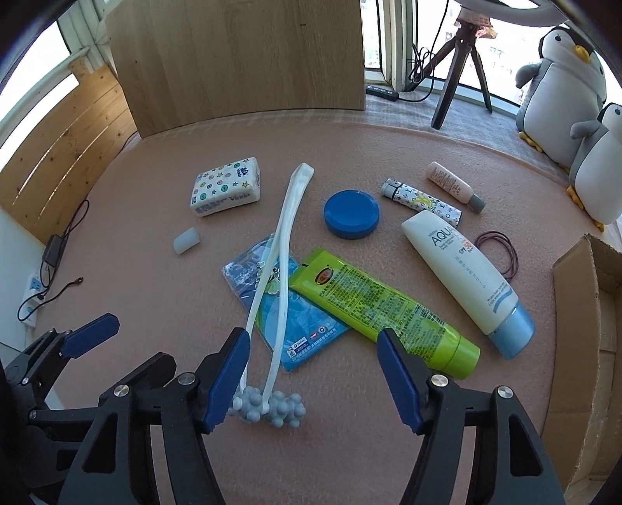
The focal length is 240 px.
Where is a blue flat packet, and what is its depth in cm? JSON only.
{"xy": [311, 330], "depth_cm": 17.4}
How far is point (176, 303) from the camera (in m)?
0.208
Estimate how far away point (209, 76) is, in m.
0.300
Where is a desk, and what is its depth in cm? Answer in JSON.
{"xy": [162, 304], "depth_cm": 21.0}
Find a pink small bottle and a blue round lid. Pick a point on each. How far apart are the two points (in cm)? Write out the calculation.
Pink small bottle: pixel (453, 183), depth ≈ 20.1 cm
Blue round lid: pixel (352, 214), depth ≈ 20.5 cm
Offset across the image ≈ 11.5 cm
Depth offset = 20.5 − 20.1 = 0.4 cm
Total distance = √(offset across the image² + depth offset²) = √(11.5² + 0.4²) = 11.5 cm
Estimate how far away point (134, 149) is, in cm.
42.1
